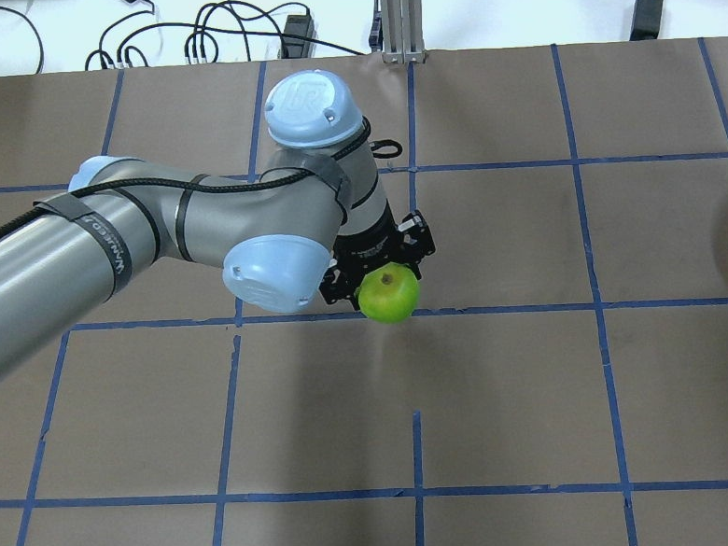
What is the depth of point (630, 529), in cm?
75.5
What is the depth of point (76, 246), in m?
0.441
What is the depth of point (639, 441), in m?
0.798
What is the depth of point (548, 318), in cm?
86.9
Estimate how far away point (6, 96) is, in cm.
109.4
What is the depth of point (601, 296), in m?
0.879
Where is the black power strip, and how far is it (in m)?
(297, 24), 1.196 m
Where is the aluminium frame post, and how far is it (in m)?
(401, 17), 0.986 m
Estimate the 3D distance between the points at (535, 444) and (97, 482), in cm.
54.4
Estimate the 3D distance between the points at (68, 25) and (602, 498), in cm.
128.6
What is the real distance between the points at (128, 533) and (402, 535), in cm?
32.9
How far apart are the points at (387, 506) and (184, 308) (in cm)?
39.4
